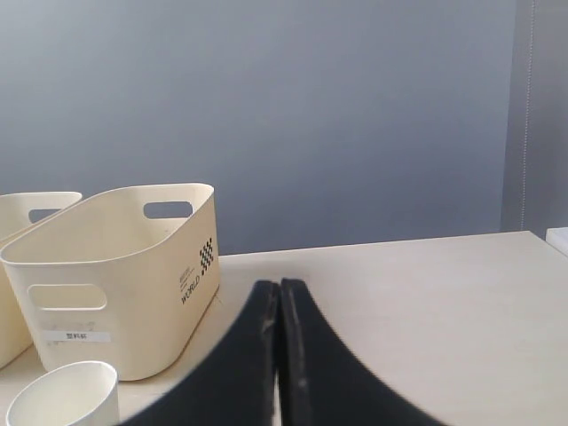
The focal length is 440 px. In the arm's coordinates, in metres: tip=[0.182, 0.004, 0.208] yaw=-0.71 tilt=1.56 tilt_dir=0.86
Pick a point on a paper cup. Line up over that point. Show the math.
Paper cup: pixel (77, 394)
Where the gripper would land: below the picture
Offset right in the picture ≈ -0.185 m
Offset up in the picture ≈ 0.173 m
Picture right, in the arm's axes = (cos(yaw), sin(yaw)) = (cos(-0.71), sin(-0.71)) = (0.758, -0.652)
Picture up, in the arm's axes = (-sin(yaw), cos(yaw)) = (0.652, 0.758)
Move = offset right × picture right + offset up × picture up = -0.185 × (0.758, -0.652) + 0.173 × (0.652, 0.758) = (-0.027, 0.252) m
New position = tip + move = (0.182, 0.004) + (-0.027, 0.252) = (0.155, 0.256) m
Distance to move = √((-0.027)² + 0.252²) = 0.253 m
Already lined up (within 0.02 m)? 0.253 ≥ 0.02, so no
